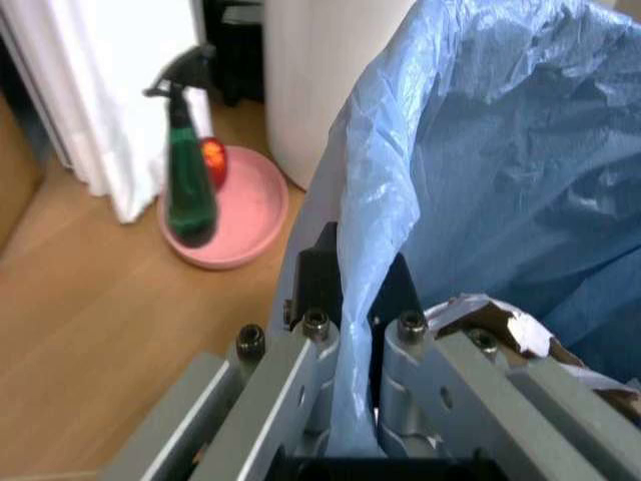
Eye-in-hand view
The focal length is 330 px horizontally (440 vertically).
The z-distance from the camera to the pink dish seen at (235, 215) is 555 millimetres.
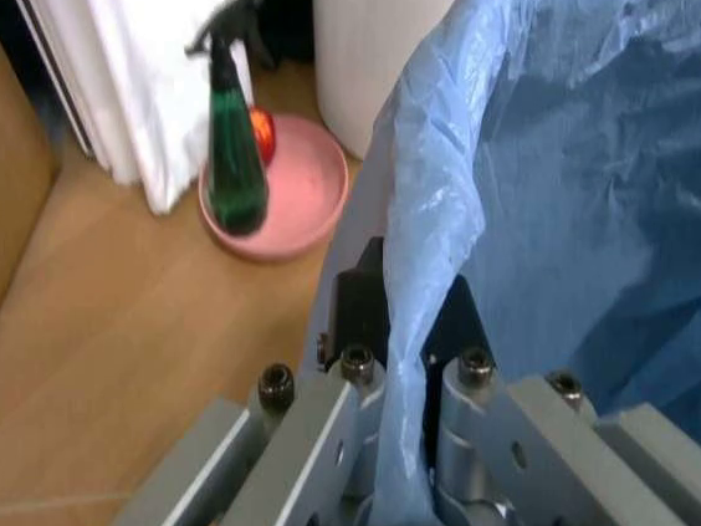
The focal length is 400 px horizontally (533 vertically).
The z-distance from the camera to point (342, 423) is 81 millimetres.
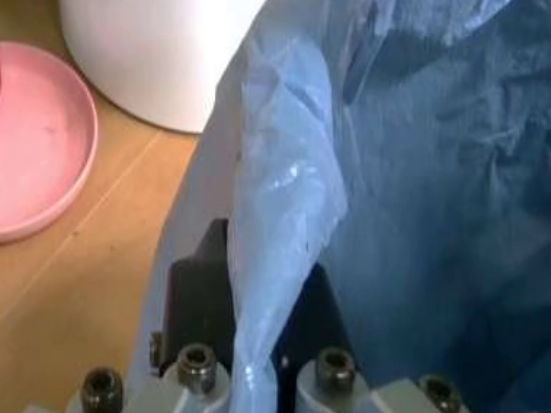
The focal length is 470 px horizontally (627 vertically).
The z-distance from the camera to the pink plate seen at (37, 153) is 482 millimetres.
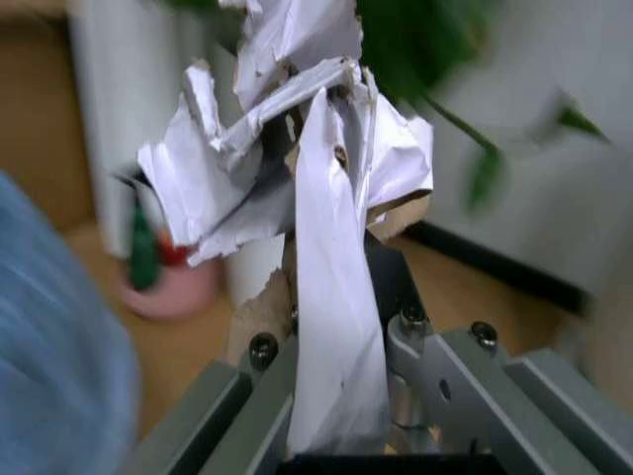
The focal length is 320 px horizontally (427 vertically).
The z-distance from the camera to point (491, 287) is 891 millimetres.
